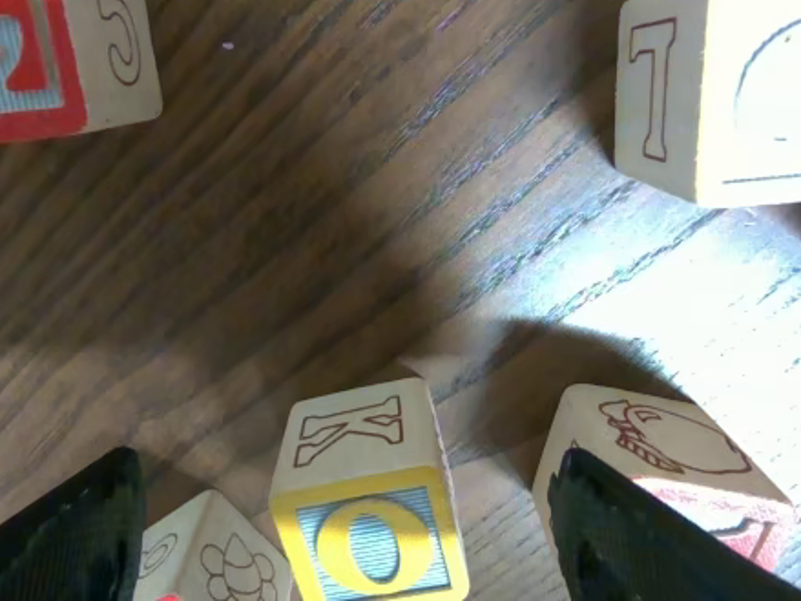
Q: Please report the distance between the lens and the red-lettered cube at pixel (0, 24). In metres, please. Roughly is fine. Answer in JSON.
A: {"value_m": 0.08}
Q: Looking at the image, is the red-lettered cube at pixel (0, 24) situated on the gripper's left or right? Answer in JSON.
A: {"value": "left"}
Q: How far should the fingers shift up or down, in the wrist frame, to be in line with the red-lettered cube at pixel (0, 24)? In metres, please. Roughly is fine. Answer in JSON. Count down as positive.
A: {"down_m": -0.07}
